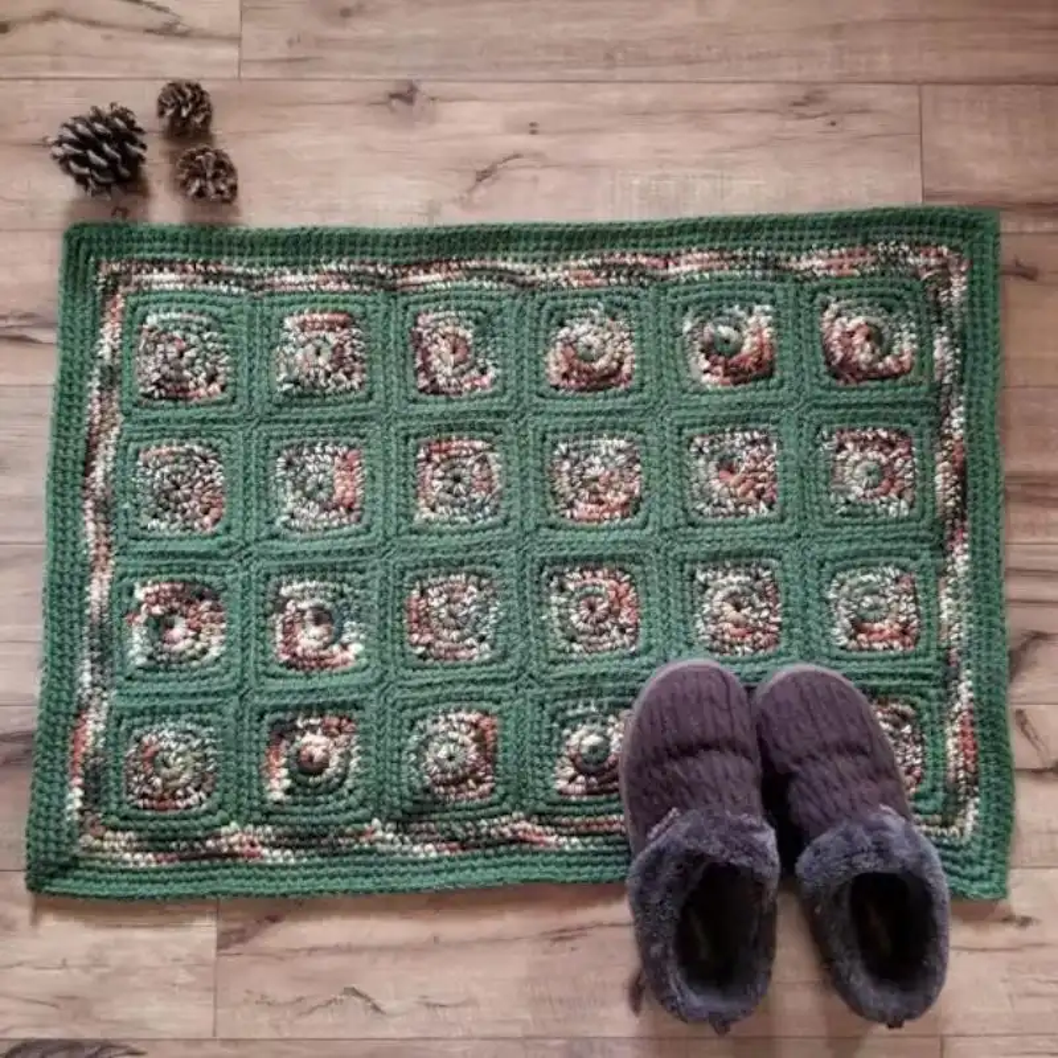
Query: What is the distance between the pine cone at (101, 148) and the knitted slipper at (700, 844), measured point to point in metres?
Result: around 0.67 m
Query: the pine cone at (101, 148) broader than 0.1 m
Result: no
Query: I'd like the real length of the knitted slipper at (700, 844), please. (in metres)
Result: around 0.27 m
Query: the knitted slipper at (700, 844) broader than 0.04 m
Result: yes
